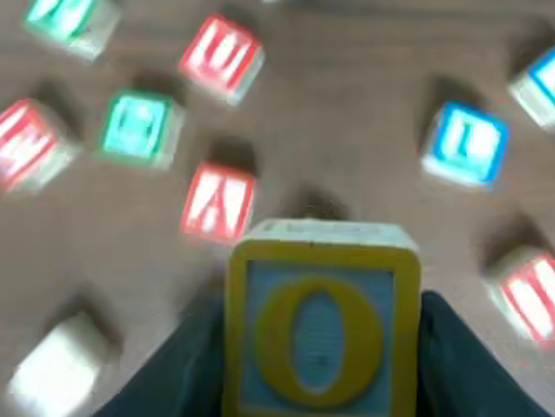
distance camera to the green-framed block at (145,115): 10.4 inches
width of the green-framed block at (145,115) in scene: 1.4 inches
